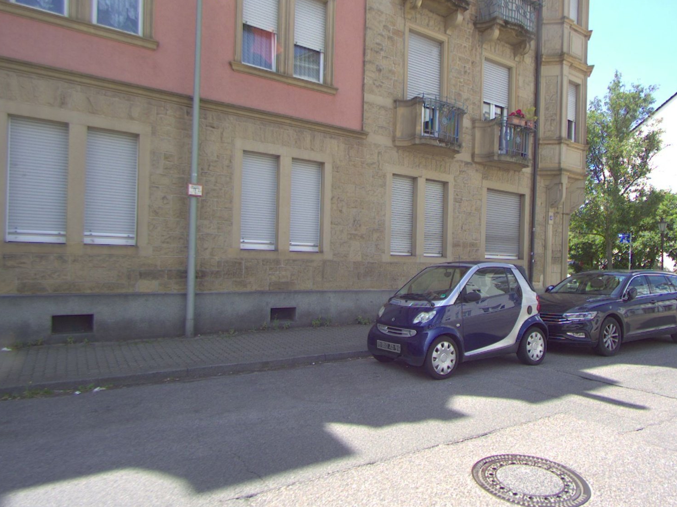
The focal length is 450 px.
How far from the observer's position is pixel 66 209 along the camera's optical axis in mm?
7421

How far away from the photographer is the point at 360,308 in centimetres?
995

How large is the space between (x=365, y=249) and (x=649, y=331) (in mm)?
5938

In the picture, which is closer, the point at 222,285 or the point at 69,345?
the point at 69,345

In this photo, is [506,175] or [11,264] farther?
[506,175]

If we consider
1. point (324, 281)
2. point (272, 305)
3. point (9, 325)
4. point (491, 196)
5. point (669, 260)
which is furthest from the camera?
point (669, 260)

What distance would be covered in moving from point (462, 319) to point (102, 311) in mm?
5712

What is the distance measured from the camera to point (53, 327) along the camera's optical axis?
295 inches

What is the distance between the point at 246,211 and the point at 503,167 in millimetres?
7285

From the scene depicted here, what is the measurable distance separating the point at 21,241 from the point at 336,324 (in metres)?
5.58

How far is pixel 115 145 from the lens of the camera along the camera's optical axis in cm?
789

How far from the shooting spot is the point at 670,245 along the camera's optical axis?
25413mm

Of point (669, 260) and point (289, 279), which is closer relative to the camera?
point (289, 279)

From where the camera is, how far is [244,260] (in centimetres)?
874

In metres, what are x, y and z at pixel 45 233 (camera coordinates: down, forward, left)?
(-0.30, 7.46, 4.60)

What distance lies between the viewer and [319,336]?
27.4ft

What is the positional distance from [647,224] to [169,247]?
28.7 metres

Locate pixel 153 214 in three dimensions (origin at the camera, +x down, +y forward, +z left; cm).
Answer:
(-64, 797, 315)

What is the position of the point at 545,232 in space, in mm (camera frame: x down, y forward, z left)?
(-604, 13062, -6191)

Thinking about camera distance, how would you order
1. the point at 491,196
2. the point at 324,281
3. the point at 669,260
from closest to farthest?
the point at 324,281 → the point at 491,196 → the point at 669,260

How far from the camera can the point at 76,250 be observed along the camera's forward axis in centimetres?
746

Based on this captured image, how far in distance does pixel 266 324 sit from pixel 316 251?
183 cm

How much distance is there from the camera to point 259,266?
29.1 ft
